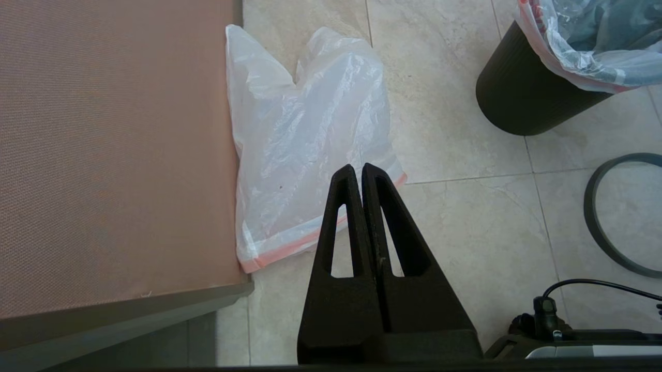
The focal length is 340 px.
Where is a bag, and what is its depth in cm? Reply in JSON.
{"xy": [311, 124], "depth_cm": 58.3}
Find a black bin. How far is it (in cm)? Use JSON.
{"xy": [529, 99], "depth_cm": 61.3}
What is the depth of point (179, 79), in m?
0.414
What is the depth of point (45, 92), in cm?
22.2
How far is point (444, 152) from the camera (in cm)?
72.3
